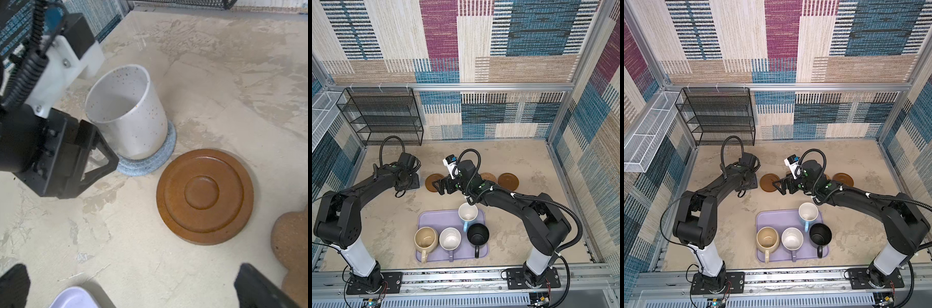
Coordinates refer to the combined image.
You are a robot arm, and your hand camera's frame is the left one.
[INFO] the spot at (231,125)/the speckled mug @ (128,114) closer to camera: the speckled mug @ (128,114)
[INFO] the spot at (240,151)/the spot at (75,159) closer to camera: the spot at (75,159)
[INFO] the spot at (281,253)/the spot at (197,203) closer to camera: the spot at (281,253)
[INFO] distance camera to the spot at (288,170): 9.9in
[INFO] measured depth of the spot at (218,198): 9.9in
[INFO] the speckled mug @ (128,114) to the spot at (218,198) dist: 5.3in
[INFO] Distance (the spot at (231,125), the spot at (197,203)): 4.5in
